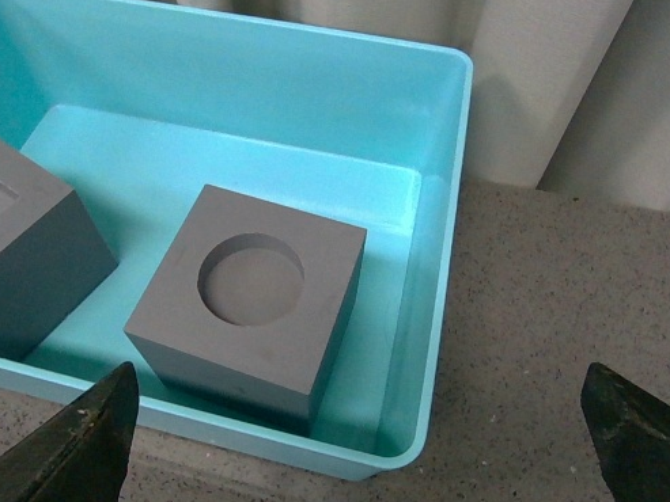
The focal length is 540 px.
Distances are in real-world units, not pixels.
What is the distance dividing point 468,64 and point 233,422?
0.772 ft

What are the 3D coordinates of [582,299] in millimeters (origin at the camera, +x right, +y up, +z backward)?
(157, -31, -352)

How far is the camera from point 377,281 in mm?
350

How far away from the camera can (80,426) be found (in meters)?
0.076

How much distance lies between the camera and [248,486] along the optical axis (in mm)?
282

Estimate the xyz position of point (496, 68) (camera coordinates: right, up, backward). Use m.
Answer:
(0.099, 0.112, -0.337)

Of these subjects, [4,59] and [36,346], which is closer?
[36,346]

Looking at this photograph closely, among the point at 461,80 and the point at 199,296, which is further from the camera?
the point at 461,80

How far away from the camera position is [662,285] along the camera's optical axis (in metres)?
0.361

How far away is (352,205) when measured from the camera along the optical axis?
38.1 centimetres

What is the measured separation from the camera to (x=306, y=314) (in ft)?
0.808

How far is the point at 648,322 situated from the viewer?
346mm

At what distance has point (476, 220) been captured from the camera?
0.382 metres

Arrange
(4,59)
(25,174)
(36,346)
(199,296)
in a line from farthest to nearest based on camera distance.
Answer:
(4,59) → (36,346) → (25,174) → (199,296)

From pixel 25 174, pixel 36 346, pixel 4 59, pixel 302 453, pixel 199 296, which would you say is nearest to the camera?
pixel 302 453

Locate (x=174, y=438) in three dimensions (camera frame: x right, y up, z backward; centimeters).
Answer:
(-8.9, -10.4, -29.3)

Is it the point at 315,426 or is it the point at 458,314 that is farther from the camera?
the point at 458,314

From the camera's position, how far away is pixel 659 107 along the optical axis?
1.146ft

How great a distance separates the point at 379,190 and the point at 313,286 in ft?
0.504

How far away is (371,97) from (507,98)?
0.279 ft

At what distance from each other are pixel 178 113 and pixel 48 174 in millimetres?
139

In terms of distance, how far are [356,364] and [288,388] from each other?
97mm
